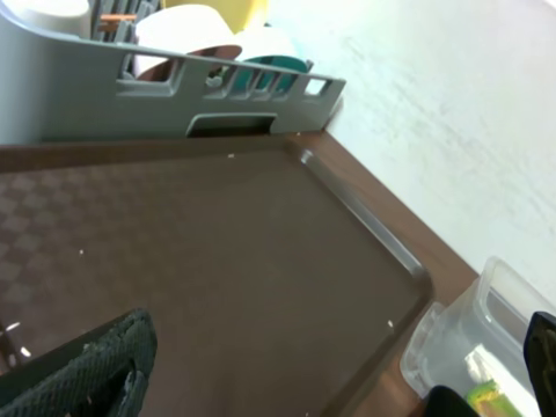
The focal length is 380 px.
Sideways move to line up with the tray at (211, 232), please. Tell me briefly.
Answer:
113 mm left, roughly.
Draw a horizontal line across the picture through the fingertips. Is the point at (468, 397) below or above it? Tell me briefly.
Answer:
The point at (468, 397) appears below the fingertips in the picture.
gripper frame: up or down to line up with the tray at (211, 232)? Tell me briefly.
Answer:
You'd move down.
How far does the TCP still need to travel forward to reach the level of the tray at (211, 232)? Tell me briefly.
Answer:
Roughly 225 mm ahead of the tips.
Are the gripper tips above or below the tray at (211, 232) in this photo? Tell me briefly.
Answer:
The gripper tips appear below the tray at (211, 232) in the photo.
